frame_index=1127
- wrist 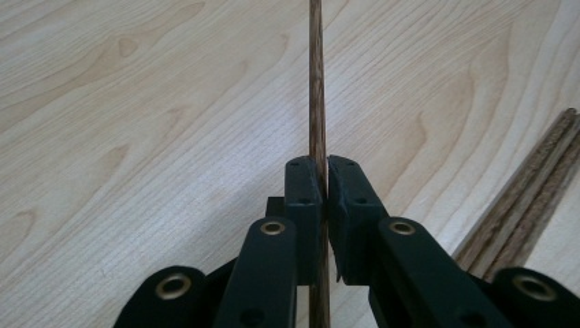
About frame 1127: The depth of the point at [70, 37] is 18.1 cm.
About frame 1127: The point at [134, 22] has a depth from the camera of 18.8 cm.
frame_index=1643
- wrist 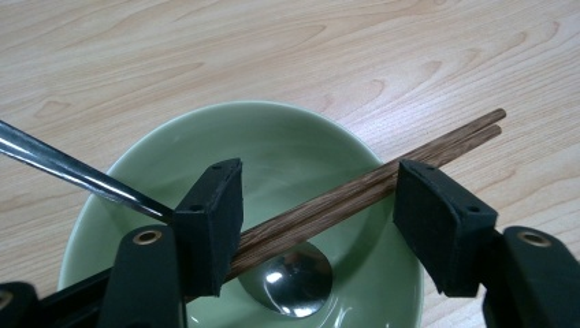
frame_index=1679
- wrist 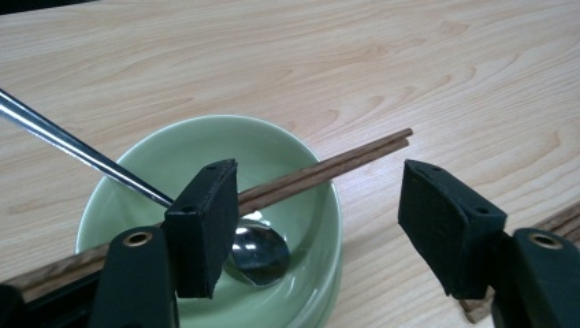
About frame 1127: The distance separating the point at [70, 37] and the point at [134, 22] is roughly 3.9 cm.
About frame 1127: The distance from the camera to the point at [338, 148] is 16.1 cm.
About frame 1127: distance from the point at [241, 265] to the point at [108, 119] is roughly 14.2 cm
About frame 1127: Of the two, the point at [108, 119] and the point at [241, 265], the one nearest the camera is the point at [241, 265].
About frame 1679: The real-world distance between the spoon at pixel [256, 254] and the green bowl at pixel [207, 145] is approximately 7.0 cm.
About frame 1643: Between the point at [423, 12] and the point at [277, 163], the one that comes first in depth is the point at [277, 163].
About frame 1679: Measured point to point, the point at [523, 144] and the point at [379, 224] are 16.3 cm apart.
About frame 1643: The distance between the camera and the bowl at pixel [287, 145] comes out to 13.6 cm.
